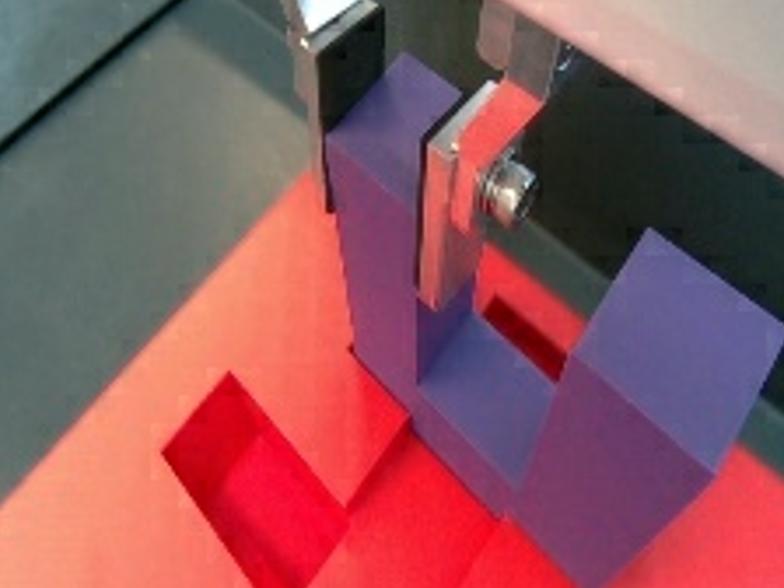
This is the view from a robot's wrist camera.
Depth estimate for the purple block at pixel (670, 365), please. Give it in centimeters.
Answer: Around 10.5 cm.
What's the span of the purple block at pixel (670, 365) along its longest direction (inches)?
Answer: About 3.1 in, I think.
